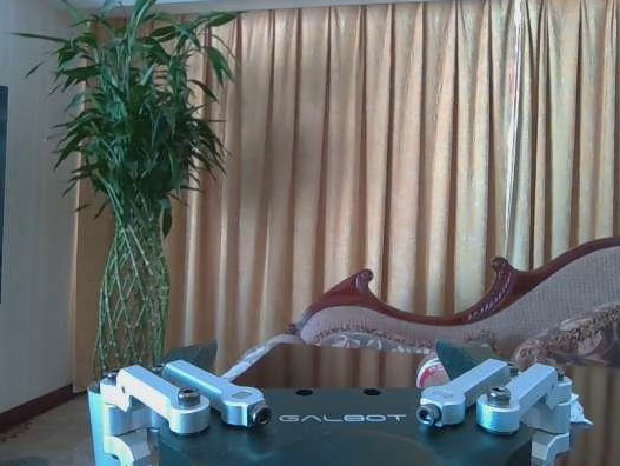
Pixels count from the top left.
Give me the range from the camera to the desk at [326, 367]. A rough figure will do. 74 cm
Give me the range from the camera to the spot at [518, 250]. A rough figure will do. 238 cm
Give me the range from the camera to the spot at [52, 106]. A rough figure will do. 255 cm
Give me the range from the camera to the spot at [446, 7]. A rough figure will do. 250 cm
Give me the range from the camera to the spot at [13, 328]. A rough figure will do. 233 cm
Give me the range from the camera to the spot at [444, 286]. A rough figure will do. 246 cm
